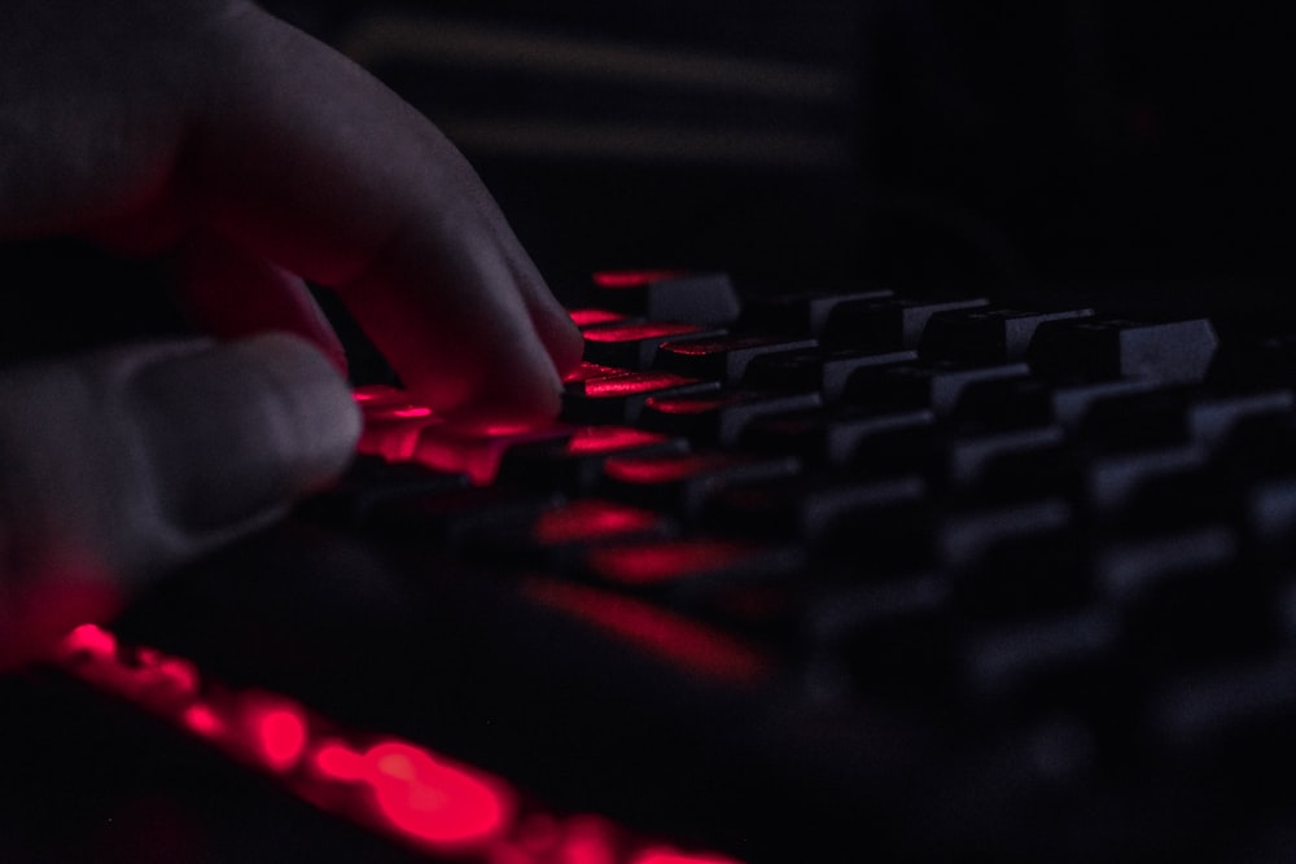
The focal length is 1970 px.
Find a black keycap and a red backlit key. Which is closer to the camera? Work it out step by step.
Black keycap: at (1125, 349), depth ≈ 20.9 cm
Red backlit key: at (581, 456), depth ≈ 18.7 cm
Comparison: 18.7 < 20.9
Answer: red backlit key
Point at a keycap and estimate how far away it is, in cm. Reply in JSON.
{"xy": [687, 477], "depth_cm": 17.6}
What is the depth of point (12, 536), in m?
0.166
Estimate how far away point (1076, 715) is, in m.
0.140
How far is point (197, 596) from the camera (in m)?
0.177
